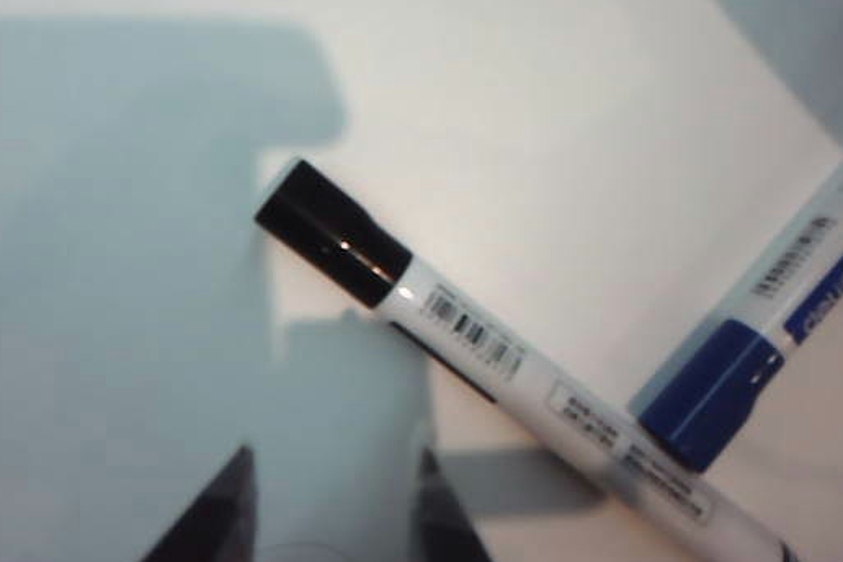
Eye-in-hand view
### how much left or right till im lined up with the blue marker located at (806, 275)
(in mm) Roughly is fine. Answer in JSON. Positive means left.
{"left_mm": -96}

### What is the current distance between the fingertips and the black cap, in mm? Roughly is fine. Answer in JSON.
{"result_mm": 65}

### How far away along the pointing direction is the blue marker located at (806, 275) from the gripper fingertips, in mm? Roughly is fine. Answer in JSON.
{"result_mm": 70}

